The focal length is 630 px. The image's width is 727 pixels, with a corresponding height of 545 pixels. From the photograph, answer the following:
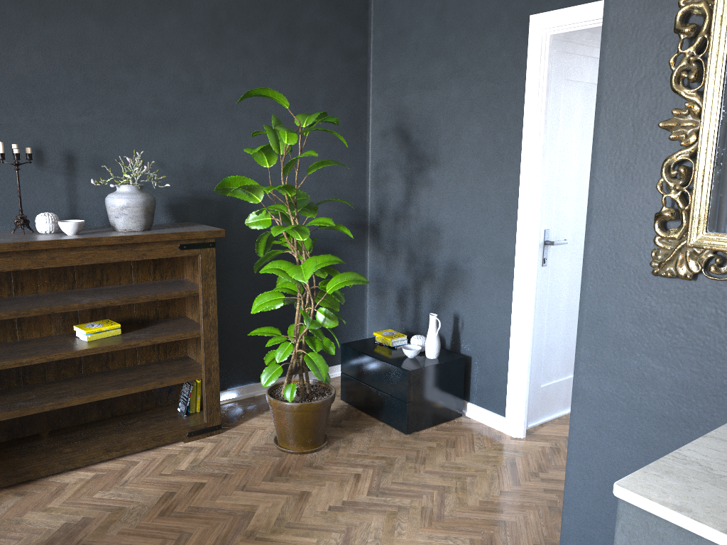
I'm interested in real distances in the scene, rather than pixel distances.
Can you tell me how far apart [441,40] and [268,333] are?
204 cm

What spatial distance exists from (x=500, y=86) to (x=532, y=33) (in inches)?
12.9

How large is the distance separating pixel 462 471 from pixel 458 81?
219 cm

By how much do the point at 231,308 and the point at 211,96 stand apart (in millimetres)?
1281

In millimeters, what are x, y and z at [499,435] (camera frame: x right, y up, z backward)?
(781, -878, -3615)

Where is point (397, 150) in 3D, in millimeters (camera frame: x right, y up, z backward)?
(229, 880, -4179)

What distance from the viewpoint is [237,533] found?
104 inches

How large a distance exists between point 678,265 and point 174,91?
2.87 metres

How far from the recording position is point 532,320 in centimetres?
346

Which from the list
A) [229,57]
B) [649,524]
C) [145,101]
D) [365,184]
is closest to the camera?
[649,524]

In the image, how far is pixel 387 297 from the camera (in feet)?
14.5

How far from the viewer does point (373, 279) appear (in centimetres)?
454

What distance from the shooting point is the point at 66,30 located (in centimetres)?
316

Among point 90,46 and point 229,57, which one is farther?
point 229,57

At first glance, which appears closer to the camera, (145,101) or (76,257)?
(76,257)

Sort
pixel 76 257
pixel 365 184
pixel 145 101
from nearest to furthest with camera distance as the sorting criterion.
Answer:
pixel 76 257 < pixel 145 101 < pixel 365 184

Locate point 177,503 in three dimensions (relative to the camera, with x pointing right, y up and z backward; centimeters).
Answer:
(-85, -100, -286)

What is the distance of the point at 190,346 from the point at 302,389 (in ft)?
2.67

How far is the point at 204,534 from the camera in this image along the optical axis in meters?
2.63

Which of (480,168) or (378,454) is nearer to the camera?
(378,454)

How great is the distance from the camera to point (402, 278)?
4.28m

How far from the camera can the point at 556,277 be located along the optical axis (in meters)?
3.67

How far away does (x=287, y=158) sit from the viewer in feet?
13.2
